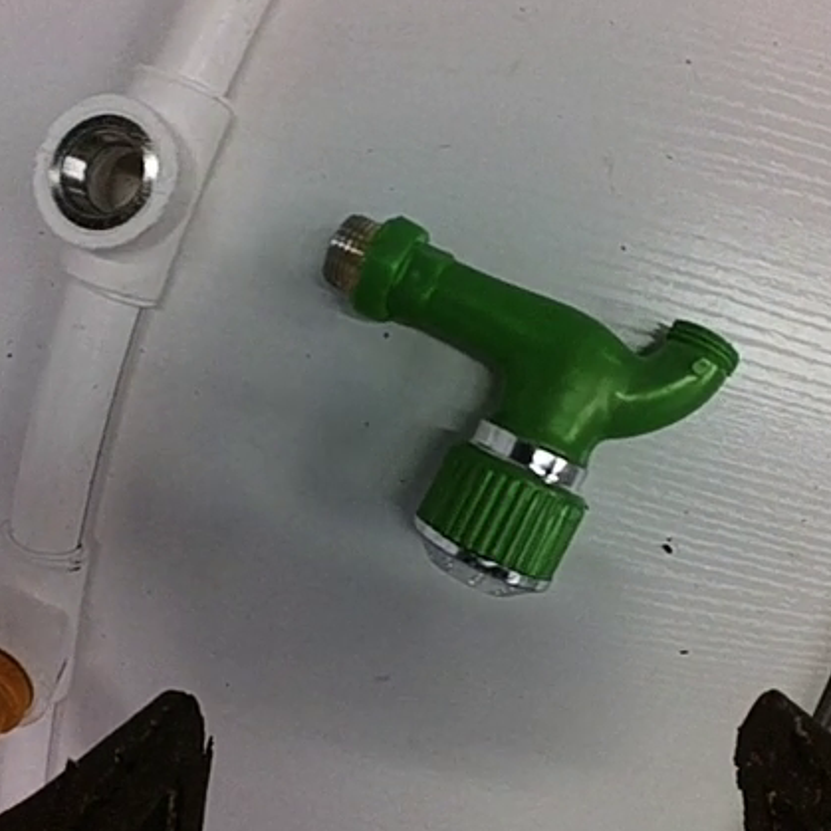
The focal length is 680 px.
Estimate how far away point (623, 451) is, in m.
0.183
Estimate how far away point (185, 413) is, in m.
0.197
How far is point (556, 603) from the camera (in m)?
0.188
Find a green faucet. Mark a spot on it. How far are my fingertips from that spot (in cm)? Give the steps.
Where the fingertips would meet: at (481, 730), depth: about 9.4 cm
Green faucet: at (502, 508), depth: about 15.4 cm
Forward = object depth - fingertip depth = 15.4 - 9.4 = 6.0 cm
Right of the fingertips: about 0.5 cm
Down from the fingertips: about -2.4 cm
Straight-line distance = sqrt(forward^2 + right^2 + down^2) = sqrt(6.0^2 + 0.5^2 + (-2.4)^2) = 6.5 cm
